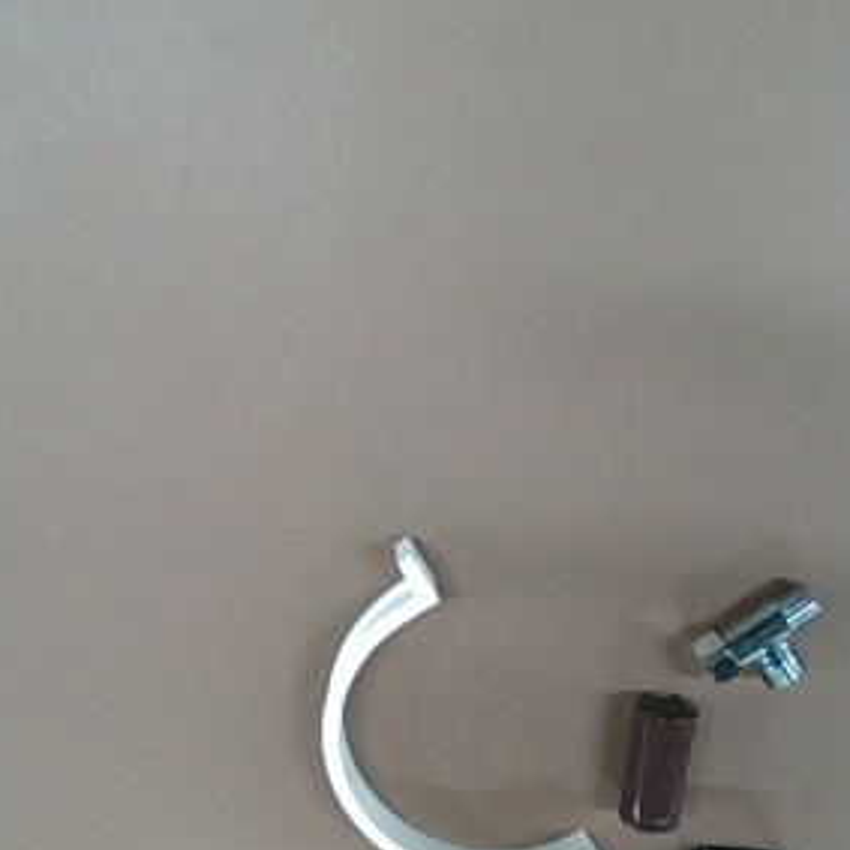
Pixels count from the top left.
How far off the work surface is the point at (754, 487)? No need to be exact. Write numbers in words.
Zero millimetres
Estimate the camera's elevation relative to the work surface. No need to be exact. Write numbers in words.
Five hundred six millimetres
